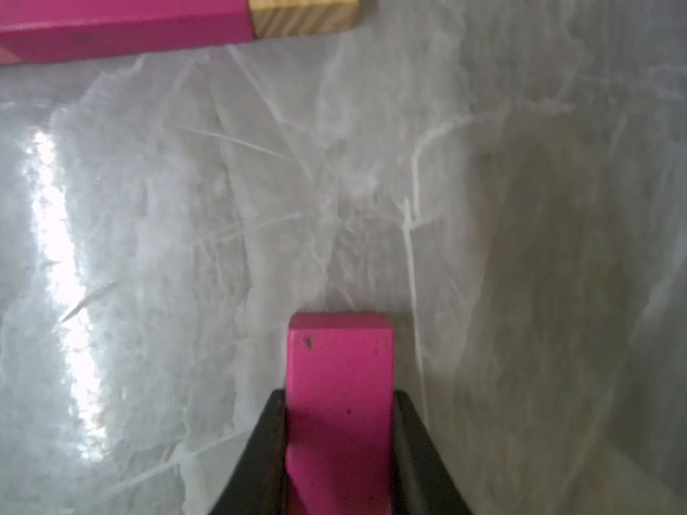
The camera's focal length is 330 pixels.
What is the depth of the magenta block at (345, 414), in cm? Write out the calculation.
True size ≈ 2.7 cm
Opposite edges: (288, 414), (391, 414)
Apparent size = 391 - 288 = 103 px
Depth = focal length · true size / apparent size = 330 · 2.7 / 103 = 8.7 cm
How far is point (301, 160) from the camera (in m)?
0.099
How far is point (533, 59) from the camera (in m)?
0.110
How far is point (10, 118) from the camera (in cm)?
8.7
